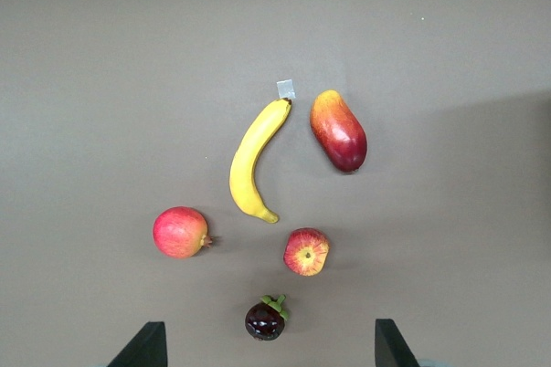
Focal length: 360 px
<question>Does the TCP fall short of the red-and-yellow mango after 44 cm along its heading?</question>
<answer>No.</answer>
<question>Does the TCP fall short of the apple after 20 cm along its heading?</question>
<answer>Yes.</answer>
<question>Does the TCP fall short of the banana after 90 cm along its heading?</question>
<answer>No.</answer>
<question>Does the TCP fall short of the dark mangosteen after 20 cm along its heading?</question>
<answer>Yes.</answer>
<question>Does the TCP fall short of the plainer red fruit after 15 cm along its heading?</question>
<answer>Yes.</answer>
